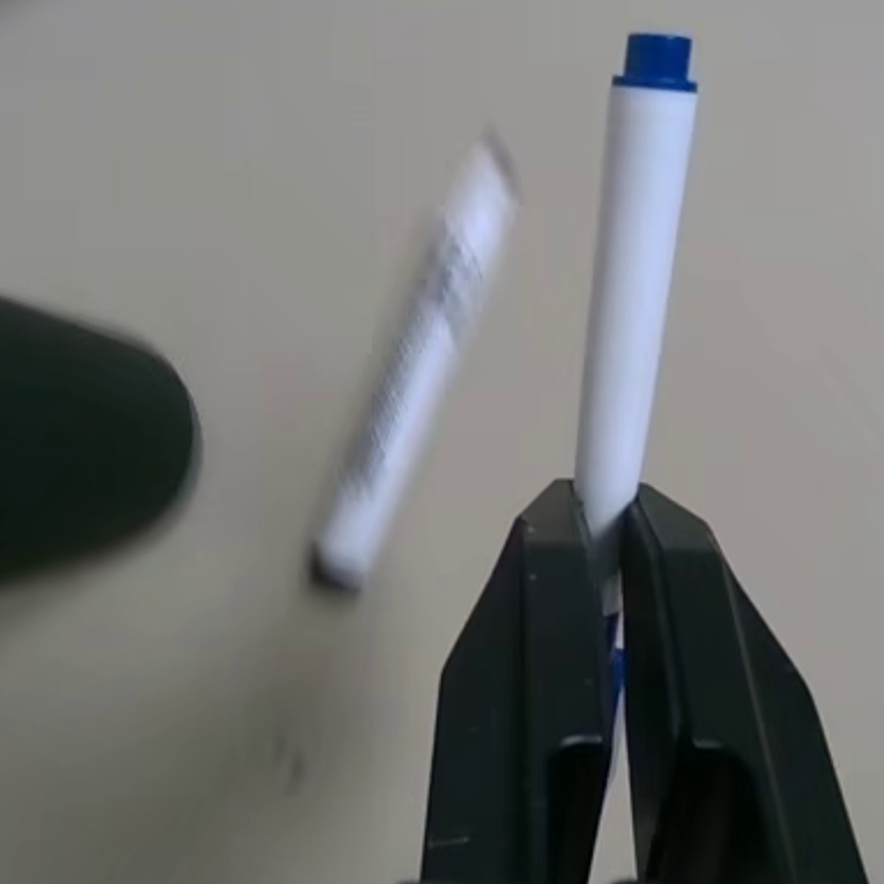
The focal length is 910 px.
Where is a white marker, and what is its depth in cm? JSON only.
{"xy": [469, 234], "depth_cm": 22.6}
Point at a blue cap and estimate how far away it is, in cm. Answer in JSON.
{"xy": [654, 54], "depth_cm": 10.0}
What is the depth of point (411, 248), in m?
0.233
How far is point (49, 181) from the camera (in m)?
0.246
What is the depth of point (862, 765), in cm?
22.8
